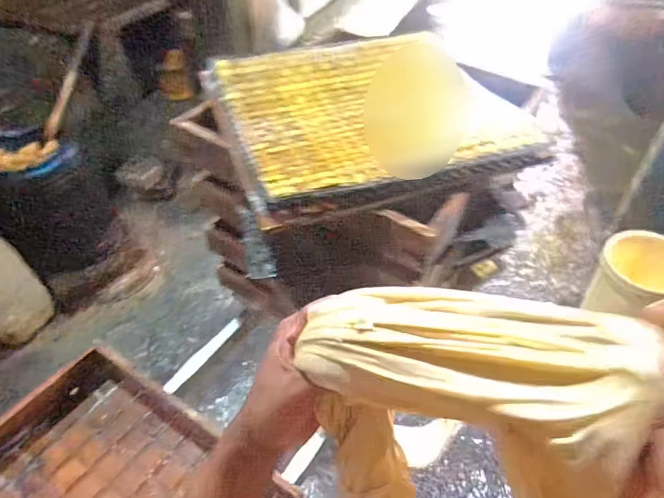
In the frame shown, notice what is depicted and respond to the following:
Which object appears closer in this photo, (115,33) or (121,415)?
(121,415)

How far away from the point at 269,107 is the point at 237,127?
0.296ft

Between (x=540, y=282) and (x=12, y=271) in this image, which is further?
(x=540, y=282)

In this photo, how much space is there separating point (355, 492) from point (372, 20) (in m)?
2.59

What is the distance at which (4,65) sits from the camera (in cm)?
205.5

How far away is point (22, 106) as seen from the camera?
208.9cm

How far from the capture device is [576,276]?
204.5 centimetres

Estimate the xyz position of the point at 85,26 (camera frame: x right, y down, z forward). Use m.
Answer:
(-1.184, -1.064, 2.306)

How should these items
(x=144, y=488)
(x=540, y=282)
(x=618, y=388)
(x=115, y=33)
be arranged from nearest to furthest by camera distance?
(x=618, y=388), (x=144, y=488), (x=540, y=282), (x=115, y=33)

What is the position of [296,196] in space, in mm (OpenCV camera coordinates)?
(-51, -75, 669)

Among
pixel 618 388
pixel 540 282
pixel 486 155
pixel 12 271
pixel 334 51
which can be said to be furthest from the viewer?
pixel 540 282

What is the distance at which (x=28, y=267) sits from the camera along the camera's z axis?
5.877 ft

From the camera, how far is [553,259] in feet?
6.81

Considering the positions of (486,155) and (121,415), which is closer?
(486,155)

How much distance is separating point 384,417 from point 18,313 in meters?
1.90

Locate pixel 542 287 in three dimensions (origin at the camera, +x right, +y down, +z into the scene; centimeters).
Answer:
(92.9, 17.5, 190.7)

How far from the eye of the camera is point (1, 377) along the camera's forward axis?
5.571 feet

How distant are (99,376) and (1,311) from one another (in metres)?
1.07

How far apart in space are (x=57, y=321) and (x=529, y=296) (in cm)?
199.0

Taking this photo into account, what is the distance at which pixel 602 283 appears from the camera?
1548 millimetres

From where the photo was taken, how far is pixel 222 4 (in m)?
1.65

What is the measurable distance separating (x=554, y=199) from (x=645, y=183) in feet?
2.37

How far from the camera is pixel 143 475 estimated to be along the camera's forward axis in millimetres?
818
